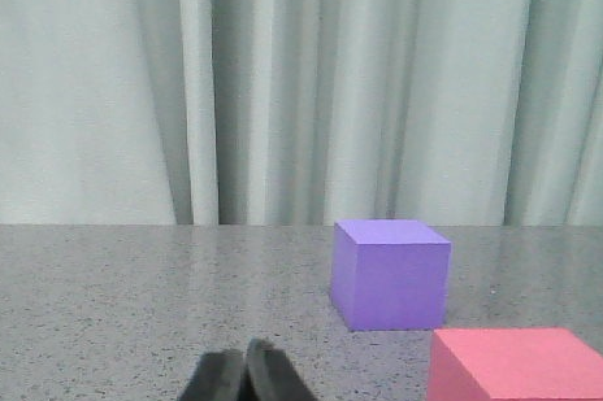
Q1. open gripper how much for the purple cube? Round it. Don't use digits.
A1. Three inches

